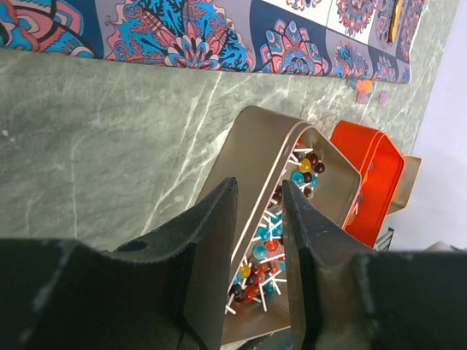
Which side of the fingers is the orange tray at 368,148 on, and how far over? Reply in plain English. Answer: In the left-right direction, the orange tray at 368,148 is displaced from the claw by 119 mm to the right.
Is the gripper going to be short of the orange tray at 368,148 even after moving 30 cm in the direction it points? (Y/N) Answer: N
